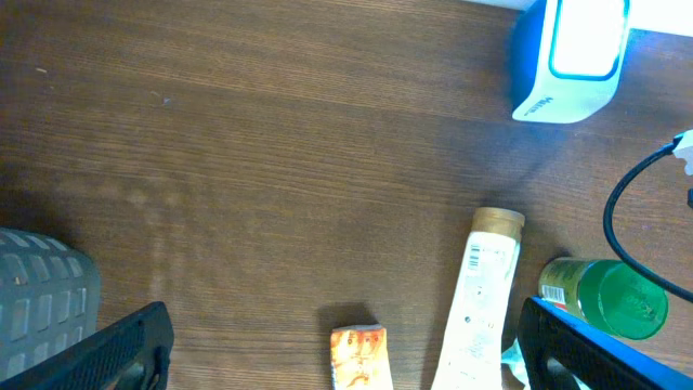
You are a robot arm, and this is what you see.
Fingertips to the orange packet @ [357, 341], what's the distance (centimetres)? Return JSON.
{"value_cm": 25.6}

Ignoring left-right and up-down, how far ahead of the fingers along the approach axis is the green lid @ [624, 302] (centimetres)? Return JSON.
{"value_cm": 15.9}

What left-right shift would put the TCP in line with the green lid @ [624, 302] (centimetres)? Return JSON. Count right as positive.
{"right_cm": 24.0}

